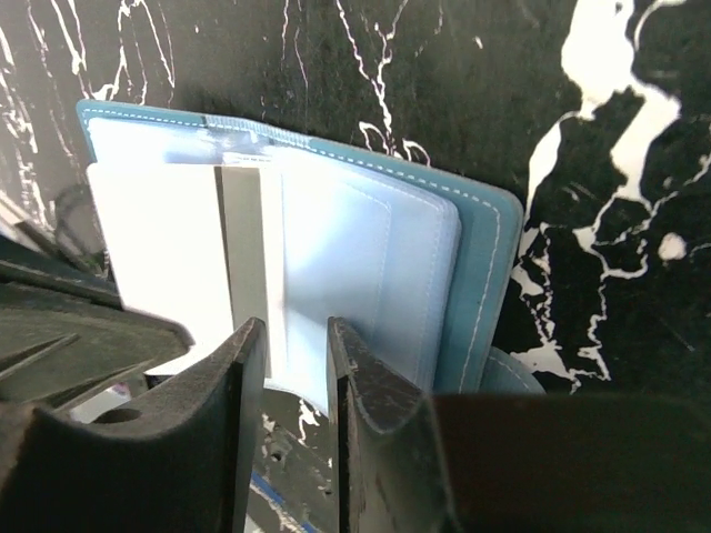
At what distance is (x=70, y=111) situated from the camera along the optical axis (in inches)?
8.92

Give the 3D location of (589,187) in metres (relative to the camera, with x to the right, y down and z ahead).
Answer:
(0.043, -0.015, 0.093)

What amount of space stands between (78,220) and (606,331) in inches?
11.47

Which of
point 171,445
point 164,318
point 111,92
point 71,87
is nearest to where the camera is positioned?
point 171,445

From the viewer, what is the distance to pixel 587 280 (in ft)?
0.330

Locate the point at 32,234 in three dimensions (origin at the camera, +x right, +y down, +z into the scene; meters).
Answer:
(-0.266, -0.026, 0.376)

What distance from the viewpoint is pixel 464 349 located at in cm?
12.0

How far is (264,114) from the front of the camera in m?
0.140

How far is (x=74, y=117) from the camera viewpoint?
227 mm

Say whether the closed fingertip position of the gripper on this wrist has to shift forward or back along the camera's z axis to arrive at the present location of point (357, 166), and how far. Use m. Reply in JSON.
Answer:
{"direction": "back", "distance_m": 0.030}

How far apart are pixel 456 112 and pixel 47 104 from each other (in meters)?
0.237

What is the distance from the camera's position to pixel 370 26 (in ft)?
0.351

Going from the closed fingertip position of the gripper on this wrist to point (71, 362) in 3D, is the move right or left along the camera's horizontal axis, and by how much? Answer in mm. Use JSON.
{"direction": "left", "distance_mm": 76}

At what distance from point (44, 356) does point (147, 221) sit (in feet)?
0.199

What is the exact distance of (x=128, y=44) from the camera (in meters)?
0.170

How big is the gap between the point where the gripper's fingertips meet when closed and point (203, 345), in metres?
0.040

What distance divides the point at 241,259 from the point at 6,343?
3.16 inches

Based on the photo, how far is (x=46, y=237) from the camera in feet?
1.164

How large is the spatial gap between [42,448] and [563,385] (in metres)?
0.107

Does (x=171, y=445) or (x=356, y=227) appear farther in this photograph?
(x=356, y=227)

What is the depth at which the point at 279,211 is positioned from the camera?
13.8 centimetres

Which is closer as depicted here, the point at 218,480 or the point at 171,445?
the point at 171,445

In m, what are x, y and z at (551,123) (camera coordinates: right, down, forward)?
(0.036, -0.027, 0.092)

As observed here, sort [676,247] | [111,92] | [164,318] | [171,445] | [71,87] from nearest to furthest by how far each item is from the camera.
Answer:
[171,445], [676,247], [164,318], [111,92], [71,87]

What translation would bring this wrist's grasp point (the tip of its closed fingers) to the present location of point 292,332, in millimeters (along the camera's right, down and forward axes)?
(-2, 3, 13)

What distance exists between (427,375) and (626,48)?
84 millimetres

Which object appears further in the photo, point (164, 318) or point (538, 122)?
point (164, 318)
